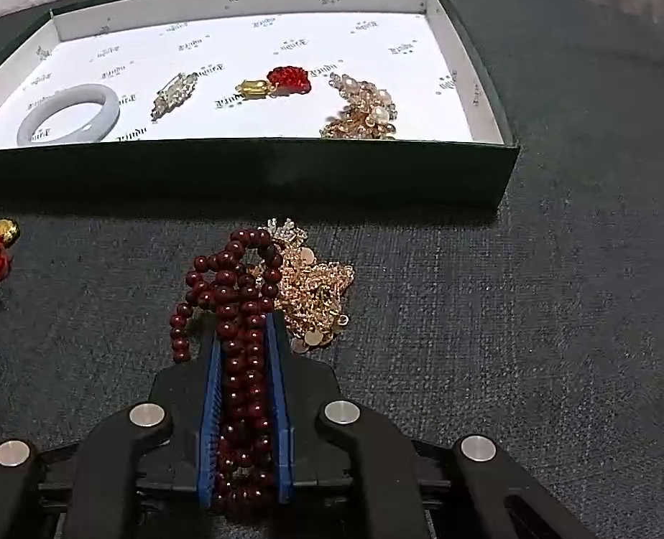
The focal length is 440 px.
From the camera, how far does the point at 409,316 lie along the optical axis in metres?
0.154

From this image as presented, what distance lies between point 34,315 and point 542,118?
0.897 ft

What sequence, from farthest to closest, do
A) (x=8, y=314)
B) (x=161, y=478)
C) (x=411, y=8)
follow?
(x=411, y=8) → (x=8, y=314) → (x=161, y=478)

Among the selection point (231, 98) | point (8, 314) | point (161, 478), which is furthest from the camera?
point (231, 98)

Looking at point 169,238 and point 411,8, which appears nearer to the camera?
point 169,238

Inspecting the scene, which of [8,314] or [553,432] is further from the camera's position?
[8,314]

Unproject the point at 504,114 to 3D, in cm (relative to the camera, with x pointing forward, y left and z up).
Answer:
(16.6, -7.4, 6.1)

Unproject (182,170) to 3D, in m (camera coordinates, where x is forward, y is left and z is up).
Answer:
(0.167, 0.060, 0.040)

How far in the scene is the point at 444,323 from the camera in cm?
15.2

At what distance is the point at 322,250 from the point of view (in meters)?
0.170

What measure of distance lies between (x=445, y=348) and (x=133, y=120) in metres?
0.204

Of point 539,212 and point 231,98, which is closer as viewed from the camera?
point 539,212

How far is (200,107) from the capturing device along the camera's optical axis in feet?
0.744

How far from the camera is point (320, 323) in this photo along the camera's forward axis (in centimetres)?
14.9

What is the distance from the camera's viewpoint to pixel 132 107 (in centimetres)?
23.0

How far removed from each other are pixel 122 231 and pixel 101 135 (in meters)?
0.077

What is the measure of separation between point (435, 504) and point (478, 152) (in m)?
0.124

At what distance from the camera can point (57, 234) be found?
175 millimetres

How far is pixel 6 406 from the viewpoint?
0.127 m

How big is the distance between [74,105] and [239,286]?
0.207 m

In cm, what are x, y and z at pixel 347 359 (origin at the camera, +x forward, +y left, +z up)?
(14.5, -0.6, -3.0)

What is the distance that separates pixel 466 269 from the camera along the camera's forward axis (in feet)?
0.541

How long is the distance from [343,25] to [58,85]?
21.7 cm
